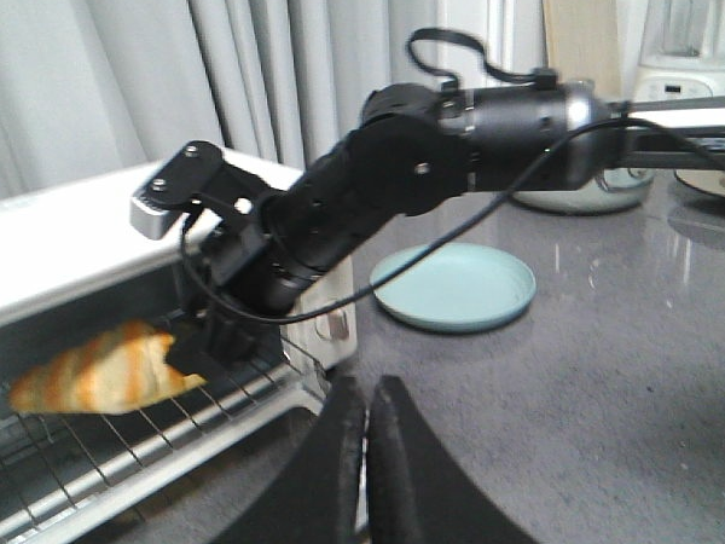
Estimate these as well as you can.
closest to cam between the surface at (400, 518) and the surface at (38, 195)? Tell me briefly. -> It looks like the surface at (400, 518) is nearer.
I'd like the distance from the camera to the surface at (307, 411). Tell me briefly. -> Somewhere near 52.6 cm.
Find the depth of the surface at (622, 428). Tell me briefly. -> The camera is 51.9 cm from the surface at (622, 428).
is the surface at (360, 219) closer than 57 cm to the camera -> Yes.
For the log: distance between the surface at (38, 195) and the surface at (622, 428)? Tell me briefly. -> Somewhere around 54.7 cm.
How much distance separates the camera from the surface at (400, 40)? Tell me briefly. -> 91.2 cm.
